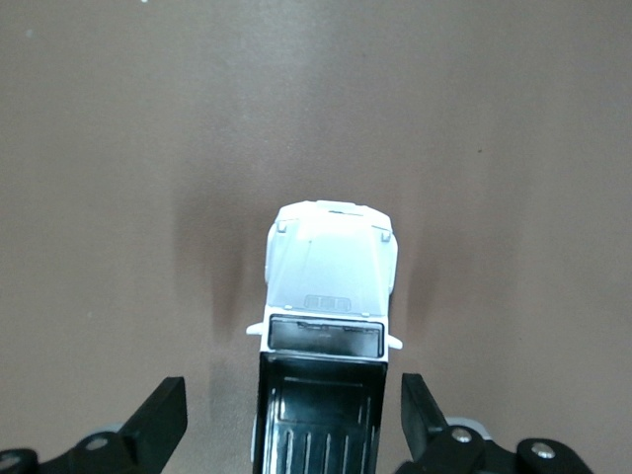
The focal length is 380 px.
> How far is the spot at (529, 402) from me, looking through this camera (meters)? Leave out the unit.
0.180
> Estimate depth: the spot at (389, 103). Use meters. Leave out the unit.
0.165
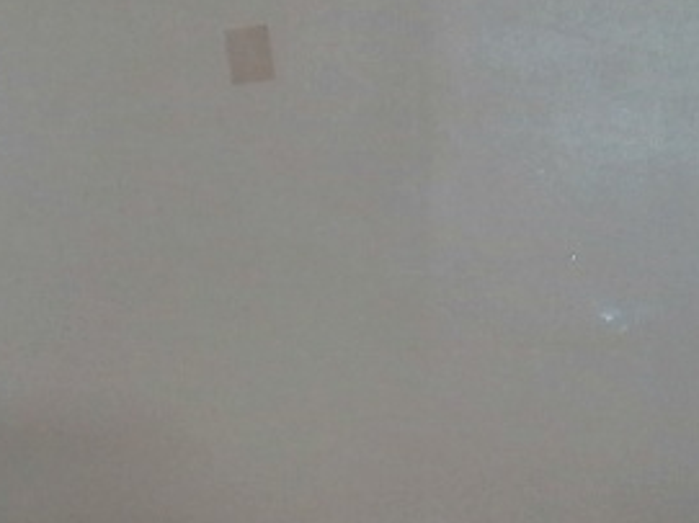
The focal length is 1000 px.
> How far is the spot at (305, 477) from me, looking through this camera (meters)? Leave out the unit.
0.564
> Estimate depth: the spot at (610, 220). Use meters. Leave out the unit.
0.569
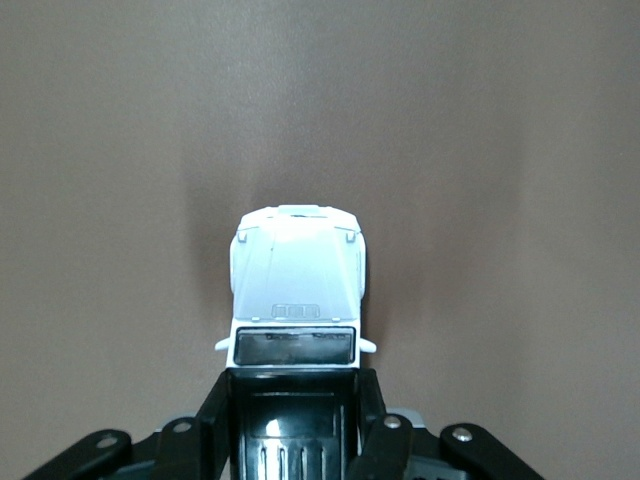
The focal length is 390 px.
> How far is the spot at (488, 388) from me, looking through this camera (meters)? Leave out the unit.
0.176
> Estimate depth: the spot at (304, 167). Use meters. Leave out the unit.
0.165
